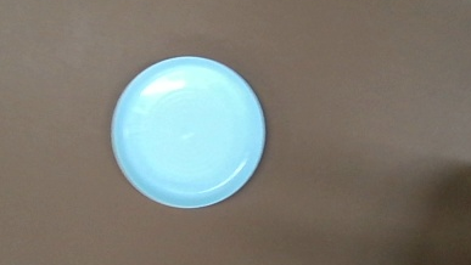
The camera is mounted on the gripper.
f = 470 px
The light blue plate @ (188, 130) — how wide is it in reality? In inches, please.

7.4 inches

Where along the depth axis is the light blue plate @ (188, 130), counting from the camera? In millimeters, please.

592 millimeters

